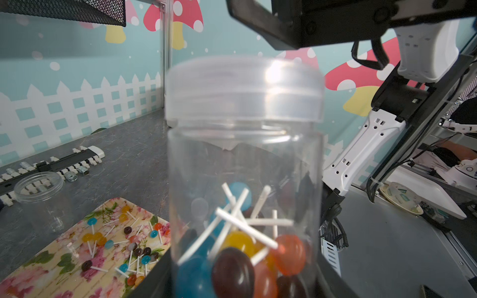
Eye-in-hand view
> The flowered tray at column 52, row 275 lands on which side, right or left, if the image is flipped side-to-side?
right
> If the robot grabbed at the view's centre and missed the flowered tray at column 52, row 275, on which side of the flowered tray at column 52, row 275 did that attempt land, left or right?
right
